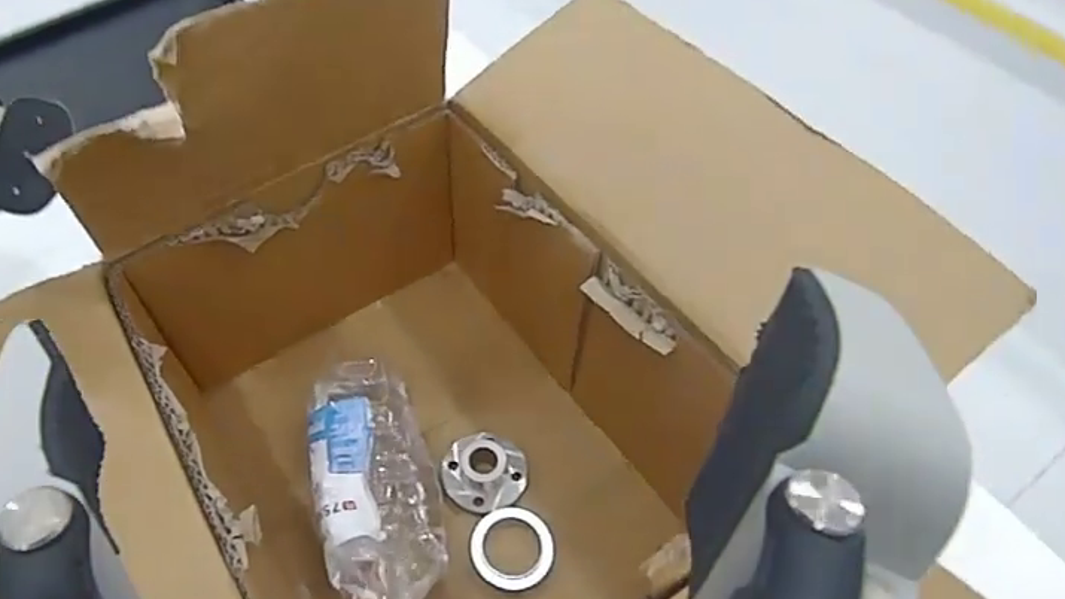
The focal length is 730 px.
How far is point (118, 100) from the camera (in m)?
0.973
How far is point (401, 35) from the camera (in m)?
0.406
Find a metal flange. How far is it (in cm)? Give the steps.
Pixel: (486, 470)
Endpoints: (440, 473), (528, 473)
Span in pixels = 528 − 440 = 88 px
True span ≈ 5.5 cm
Depth = focal length × true span ÷ span in pixels = 730 × 5.5 ÷ 88 = 45.6 cm
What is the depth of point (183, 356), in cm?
47.8
